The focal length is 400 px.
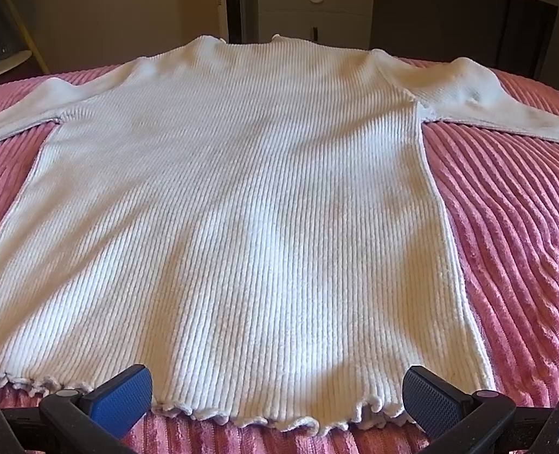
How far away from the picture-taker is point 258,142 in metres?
0.371

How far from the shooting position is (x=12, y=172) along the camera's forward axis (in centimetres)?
36.1

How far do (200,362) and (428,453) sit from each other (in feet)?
0.557

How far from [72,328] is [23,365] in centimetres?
4.2

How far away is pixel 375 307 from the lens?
240 millimetres

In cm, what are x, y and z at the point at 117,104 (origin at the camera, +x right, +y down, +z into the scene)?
(-19.5, -15.4, 45.2)

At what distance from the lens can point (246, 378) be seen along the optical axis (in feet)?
0.675

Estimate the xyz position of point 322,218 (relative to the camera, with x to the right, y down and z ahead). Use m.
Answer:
(0.031, -0.006, 0.293)

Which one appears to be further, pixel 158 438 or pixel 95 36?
pixel 95 36

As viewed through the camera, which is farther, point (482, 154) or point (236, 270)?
point (482, 154)

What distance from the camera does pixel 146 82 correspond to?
50.4 cm

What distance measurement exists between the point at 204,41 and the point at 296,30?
884mm

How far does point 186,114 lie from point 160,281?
232mm

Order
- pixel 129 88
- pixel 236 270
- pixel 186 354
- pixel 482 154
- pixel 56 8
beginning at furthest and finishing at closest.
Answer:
1. pixel 56 8
2. pixel 129 88
3. pixel 482 154
4. pixel 236 270
5. pixel 186 354

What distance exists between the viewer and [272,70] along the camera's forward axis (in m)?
0.511

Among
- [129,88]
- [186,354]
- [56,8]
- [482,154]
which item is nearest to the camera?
[186,354]

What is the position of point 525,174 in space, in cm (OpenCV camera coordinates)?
(23.8, -5.8, 34.2)

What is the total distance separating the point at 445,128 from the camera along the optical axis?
397 millimetres

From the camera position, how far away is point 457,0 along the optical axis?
1519 mm

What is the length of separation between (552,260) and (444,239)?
9.4 cm

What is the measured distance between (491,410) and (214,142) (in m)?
0.339

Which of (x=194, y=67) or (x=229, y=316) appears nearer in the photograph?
(x=229, y=316)

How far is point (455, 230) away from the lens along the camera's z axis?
28.4 centimetres
